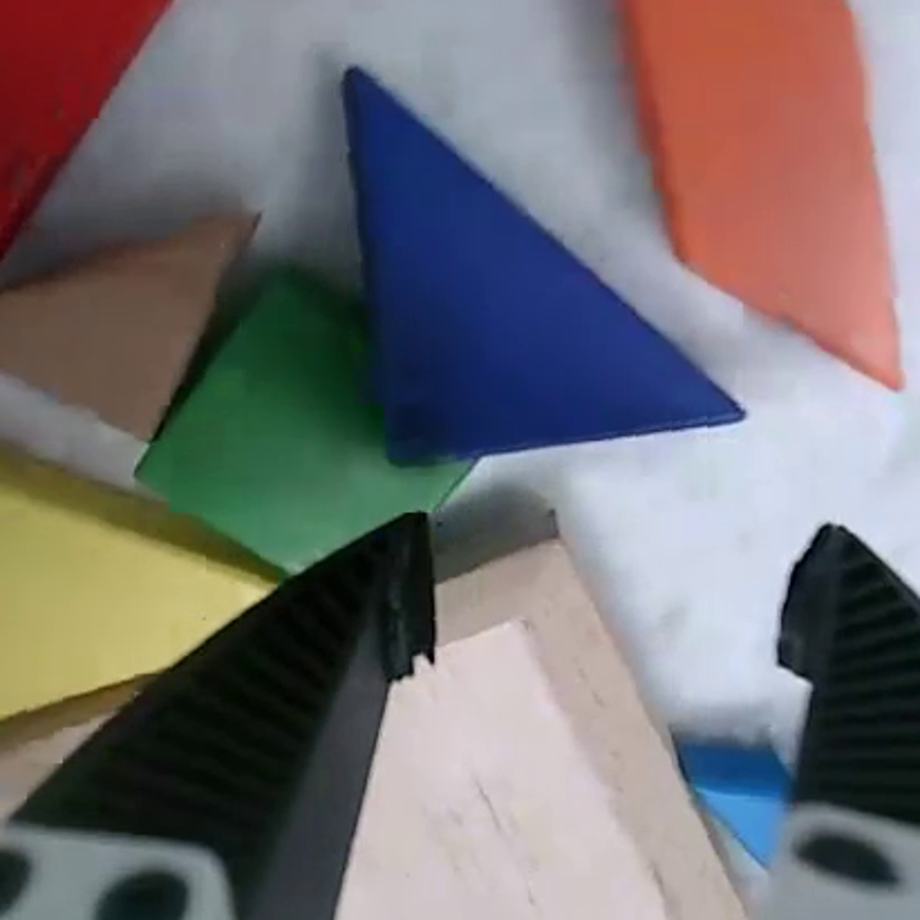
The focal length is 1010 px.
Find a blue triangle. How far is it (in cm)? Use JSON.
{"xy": [491, 316], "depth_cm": 12.3}
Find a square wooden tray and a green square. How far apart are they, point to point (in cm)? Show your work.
Square wooden tray: pixel (502, 764), depth ≈ 15.8 cm
Green square: pixel (278, 428), depth ≈ 12.9 cm
Difference across the image ≈ 6.1 cm
Depth difference = 15.8 - 12.9 = 2.9 cm
Total distance = √(difference across the image² + depth difference²) = √(6.1² + 2.9²) = 6.8 cm
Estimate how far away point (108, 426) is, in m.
0.14
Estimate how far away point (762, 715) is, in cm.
15.9
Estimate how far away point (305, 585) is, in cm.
11.2
